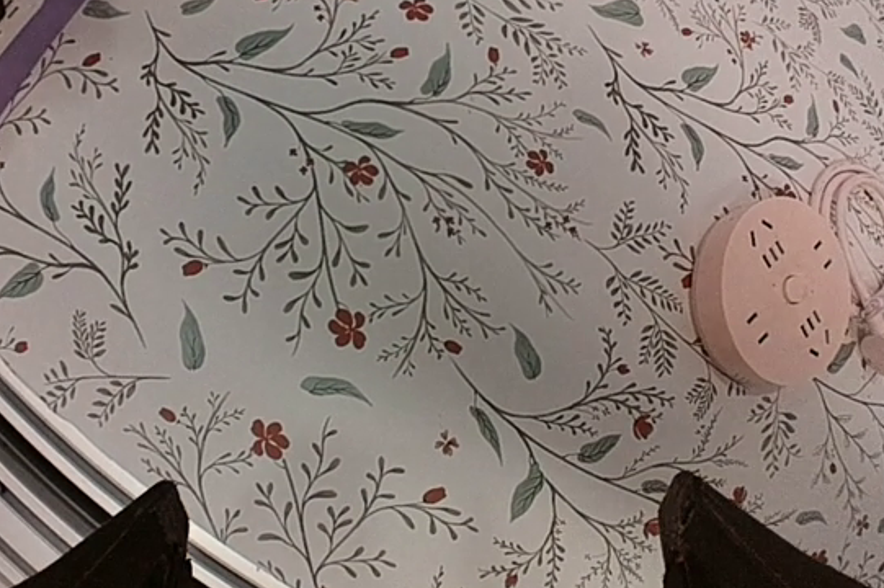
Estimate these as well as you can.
Distance of the round pink socket hub seen at 783,291 from the lens? Answer in metres. Tell me briefly. -> Roughly 0.244 m from the viewpoint.
Along the gripper's pointing direction, would the strip seen at 26,41 lie beyond a 0.1 m advance? Write 1 for yes and 0 for no. -> 1
Is the fingertip distance to the cloth seen at 424,561 shorter than 0.4 m? Write 1 for yes and 0 for no. -> 1
How far do I shift left or right to line up with the strip seen at 26,41? Answer in metres. Tell me briefly. -> 0.214 m to the left, approximately.
in the cam frame, jaws up or down toward the strip seen at 26,41
Tell me briefly. -> Go up.
Estimate the left/right move needed to align the gripper with the round pink socket hub seen at 783,291. Answer in metres. Tell me briefly. -> From here, 0.188 m to the right.
